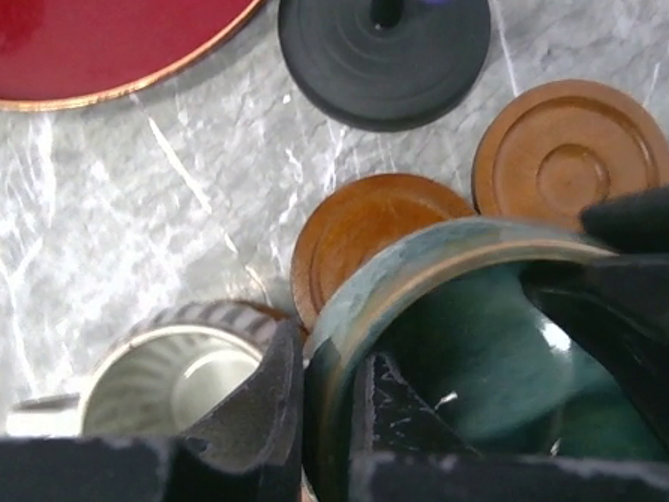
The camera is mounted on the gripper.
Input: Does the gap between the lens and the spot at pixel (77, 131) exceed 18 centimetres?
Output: yep
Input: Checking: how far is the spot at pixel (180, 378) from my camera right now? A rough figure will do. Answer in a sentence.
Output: The camera is 30 centimetres from the spot at pixel (180, 378).
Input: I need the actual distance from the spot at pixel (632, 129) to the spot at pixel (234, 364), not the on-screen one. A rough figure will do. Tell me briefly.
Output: About 25 centimetres.
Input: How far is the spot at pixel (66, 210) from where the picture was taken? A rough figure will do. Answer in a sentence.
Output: I'd say 32 centimetres.
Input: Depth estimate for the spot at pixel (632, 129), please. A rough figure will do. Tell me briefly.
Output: Close to 31 centimetres.
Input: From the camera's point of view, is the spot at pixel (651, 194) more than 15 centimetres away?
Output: nope
